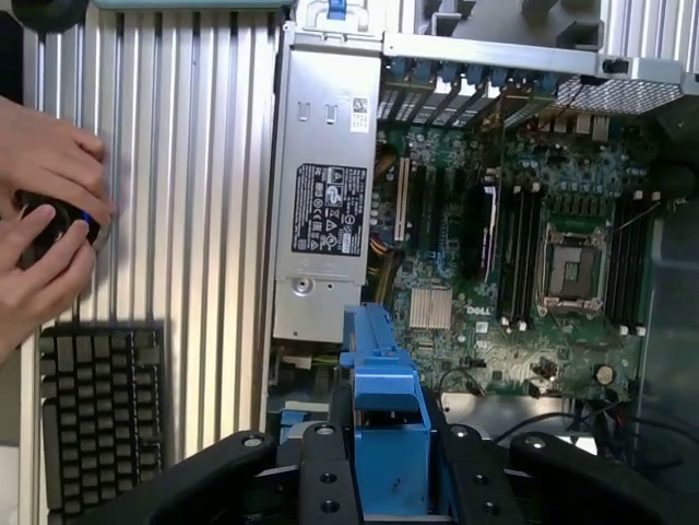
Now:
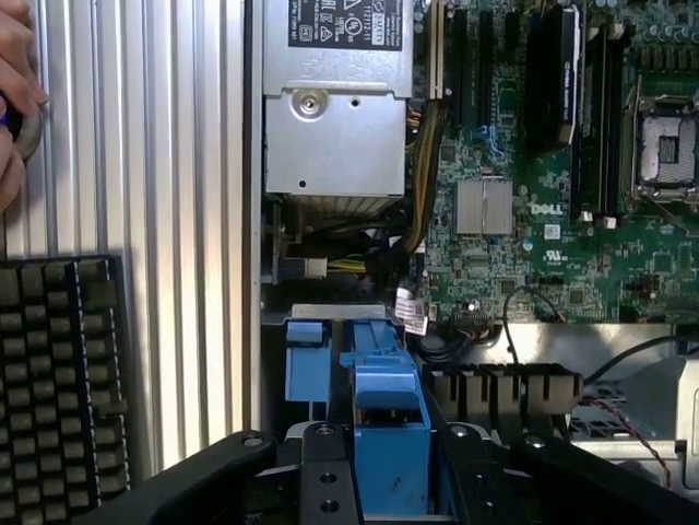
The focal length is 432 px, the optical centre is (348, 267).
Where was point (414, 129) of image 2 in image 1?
[380, 256]
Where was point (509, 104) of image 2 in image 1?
[455, 233]
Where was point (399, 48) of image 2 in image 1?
[358, 255]
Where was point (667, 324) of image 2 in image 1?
[566, 398]
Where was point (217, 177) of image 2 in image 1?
[237, 271]
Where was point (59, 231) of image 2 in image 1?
[118, 306]
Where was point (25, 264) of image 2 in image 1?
[96, 332]
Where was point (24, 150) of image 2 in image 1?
[97, 245]
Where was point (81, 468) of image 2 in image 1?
[129, 481]
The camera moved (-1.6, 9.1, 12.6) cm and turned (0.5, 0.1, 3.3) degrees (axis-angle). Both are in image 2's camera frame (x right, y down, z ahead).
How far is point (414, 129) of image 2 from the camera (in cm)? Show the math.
Match in image 1: (380, 256)
Lens distortion: small
Without the rotation = (380, 256) rotated by (-0.5, -0.1, -3.3) degrees = (379, 258)
Disparity in y = 258 − 129 = 129 px
Pixels from centre = 258 − 267 = -9 px
Depth = (focal length × move down − pixels from centre × move ahead) / disparity = (432 × 9.1 − (-9) × 12.6) / 129 = (3931.2 − (-113.4)) / 129 = 4044.6 / 129 = 31.4 cm
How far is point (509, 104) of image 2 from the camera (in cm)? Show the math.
Match in image 1: (455, 233)
Lens distortion: small
Without the rotation = (455, 233) rotated by (-0.5, -0.1, -3.3) degrees = (452, 231)
Disparity in y = 231 − 104 = 127 px
Pixels from centre = 231 − 267 = -36 px
Depth = (focal length × move down − pixels from centre × move ahead) / disparity = (432 × 9.1 − (-36) × 12.6) / 127 = (3931.2 − (-453.6)) / 127 = 4384.8 / 127 = 34.5 cm
